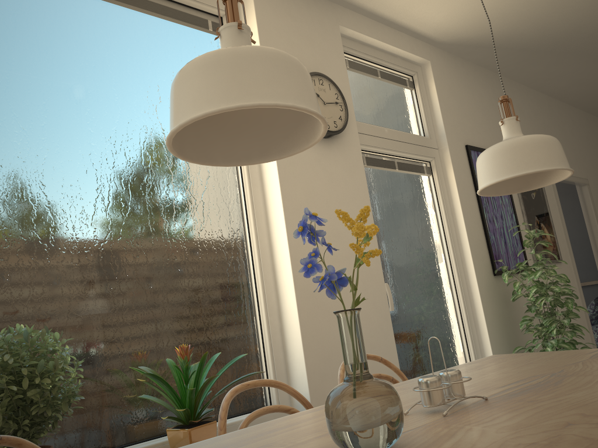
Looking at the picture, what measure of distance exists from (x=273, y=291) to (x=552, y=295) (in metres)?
1.95

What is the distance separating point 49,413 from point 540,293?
3.16m

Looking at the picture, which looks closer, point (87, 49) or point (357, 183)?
point (87, 49)

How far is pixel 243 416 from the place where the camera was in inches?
90.8

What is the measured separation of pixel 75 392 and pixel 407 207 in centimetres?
237

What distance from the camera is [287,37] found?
289cm

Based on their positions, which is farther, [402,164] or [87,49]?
[402,164]

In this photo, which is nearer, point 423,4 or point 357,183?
point 357,183

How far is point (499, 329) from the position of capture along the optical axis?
11.8 feet

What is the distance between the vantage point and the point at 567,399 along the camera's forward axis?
36.7 inches

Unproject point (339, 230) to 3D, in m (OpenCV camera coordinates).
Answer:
(0.22, 0.06, 2.77)

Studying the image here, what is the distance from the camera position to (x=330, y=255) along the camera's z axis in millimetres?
2684

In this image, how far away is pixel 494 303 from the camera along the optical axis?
363cm

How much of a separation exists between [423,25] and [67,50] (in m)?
2.46

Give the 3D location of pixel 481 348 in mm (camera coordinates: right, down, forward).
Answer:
(1240, 873, 3519)

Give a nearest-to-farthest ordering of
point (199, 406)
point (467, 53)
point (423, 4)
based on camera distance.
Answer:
point (199, 406) → point (423, 4) → point (467, 53)

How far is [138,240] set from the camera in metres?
2.20

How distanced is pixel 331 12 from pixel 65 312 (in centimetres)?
234

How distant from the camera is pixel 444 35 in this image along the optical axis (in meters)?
3.84

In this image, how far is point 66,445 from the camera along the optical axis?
1829mm

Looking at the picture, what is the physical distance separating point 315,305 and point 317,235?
1.69 metres

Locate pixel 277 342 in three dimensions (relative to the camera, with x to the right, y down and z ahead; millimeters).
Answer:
(-103, 591, 2497)

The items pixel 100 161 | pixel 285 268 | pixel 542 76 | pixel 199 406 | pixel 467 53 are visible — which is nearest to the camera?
pixel 199 406
